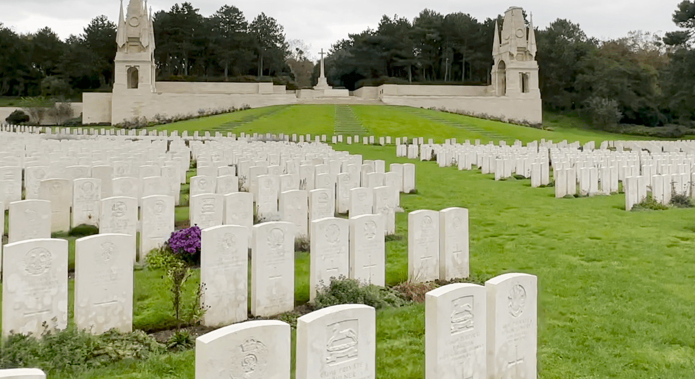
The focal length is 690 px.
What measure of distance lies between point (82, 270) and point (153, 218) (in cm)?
298

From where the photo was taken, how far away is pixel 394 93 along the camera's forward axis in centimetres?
6708

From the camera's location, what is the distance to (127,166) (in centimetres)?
1356

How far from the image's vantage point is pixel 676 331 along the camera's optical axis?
6656 mm

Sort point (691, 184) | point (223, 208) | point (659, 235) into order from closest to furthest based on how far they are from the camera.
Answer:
1. point (223, 208)
2. point (659, 235)
3. point (691, 184)

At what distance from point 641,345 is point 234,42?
7005cm

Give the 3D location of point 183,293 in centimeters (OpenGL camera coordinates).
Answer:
(-173, -107, -743)

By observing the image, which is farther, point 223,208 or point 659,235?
point 659,235

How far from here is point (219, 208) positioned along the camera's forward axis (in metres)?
9.10

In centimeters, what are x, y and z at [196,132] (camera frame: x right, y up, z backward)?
(-806, 314, -3687)

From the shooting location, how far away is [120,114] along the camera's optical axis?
58.1m

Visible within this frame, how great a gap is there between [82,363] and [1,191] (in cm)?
595

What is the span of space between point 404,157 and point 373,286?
18518mm

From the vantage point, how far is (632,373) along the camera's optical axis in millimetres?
5658

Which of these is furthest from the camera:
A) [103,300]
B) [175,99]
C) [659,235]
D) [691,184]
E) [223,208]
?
[175,99]

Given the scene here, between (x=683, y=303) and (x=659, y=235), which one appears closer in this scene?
(x=683, y=303)

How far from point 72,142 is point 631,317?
18.2m

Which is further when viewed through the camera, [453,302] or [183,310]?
[183,310]

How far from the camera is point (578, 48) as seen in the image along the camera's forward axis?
72.3 m

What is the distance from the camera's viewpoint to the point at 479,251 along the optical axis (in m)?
9.95

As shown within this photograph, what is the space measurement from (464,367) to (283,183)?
7.92 m

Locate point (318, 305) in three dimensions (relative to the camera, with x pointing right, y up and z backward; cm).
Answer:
(-29, -114, -708)

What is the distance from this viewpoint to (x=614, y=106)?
203 ft
